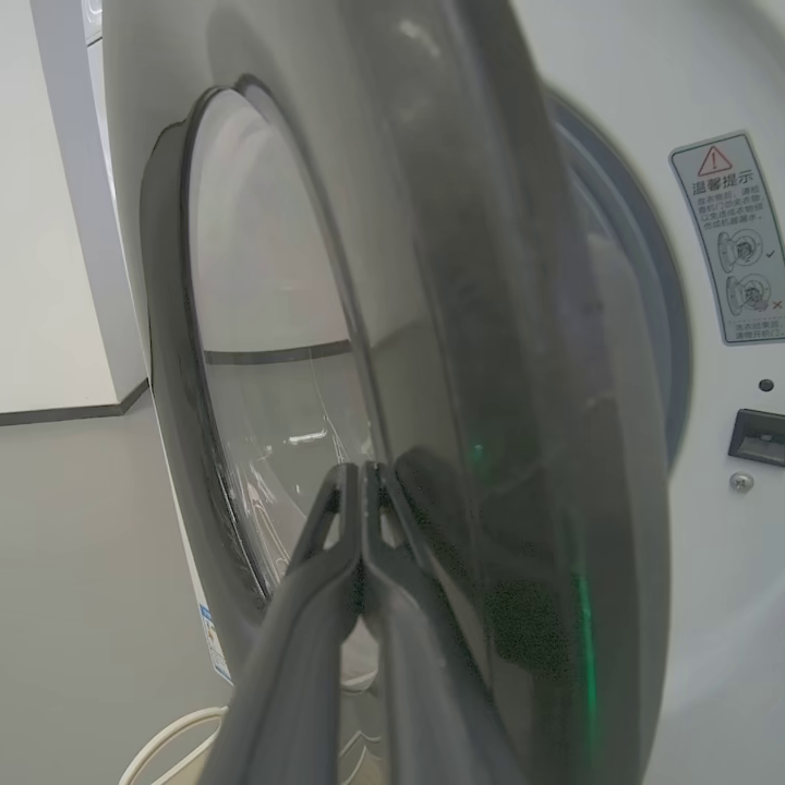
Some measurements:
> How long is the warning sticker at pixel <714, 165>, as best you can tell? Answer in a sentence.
The span of the warning sticker at pixel <714, 165> along its longest direction is 7.0 cm.
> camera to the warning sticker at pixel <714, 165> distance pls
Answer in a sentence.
From the viewpoint of this photo, the warning sticker at pixel <714, 165> is 17.2 cm away.
